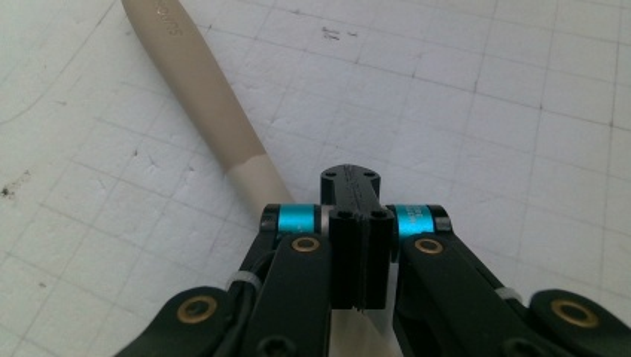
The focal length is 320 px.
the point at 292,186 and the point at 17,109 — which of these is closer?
the point at 292,186

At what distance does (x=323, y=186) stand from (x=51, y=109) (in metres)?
0.13

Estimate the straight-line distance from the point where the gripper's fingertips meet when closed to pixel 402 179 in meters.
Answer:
0.02

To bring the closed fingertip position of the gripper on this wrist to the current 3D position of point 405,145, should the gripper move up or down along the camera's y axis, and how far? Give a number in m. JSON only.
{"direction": "up", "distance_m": 0.020}

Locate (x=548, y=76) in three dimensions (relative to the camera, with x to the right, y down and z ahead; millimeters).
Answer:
(91, -40, 125)

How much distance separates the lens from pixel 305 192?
0.360 ft

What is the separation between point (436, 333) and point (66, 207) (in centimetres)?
13.5

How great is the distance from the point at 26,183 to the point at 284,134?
0.10 meters

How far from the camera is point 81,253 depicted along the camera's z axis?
0.12m

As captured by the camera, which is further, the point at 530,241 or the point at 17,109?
the point at 17,109

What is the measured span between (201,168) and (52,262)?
0.202ft

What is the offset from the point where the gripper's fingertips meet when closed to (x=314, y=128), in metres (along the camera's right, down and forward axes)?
(-0.010, -0.027, 0.012)

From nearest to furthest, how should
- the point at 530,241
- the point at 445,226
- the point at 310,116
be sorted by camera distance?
1. the point at 445,226
2. the point at 530,241
3. the point at 310,116

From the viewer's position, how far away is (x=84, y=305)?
0.11 m

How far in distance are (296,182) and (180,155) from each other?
0.158ft

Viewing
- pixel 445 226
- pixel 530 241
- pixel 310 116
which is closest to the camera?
pixel 445 226

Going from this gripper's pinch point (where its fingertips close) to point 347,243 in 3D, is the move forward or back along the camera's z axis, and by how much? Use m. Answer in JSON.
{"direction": "back", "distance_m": 0.040}

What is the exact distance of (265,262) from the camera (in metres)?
0.07

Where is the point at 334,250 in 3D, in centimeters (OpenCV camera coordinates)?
(0.4, 1.7, 7.4)

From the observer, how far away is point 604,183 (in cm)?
10.9

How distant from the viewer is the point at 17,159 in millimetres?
132

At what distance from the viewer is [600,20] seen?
13.2cm

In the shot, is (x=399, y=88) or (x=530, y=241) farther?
(x=399, y=88)

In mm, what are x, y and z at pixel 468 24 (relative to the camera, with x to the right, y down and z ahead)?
(65, -66, 137)

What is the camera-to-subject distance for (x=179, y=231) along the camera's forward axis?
0.378ft

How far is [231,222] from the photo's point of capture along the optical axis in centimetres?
11.5
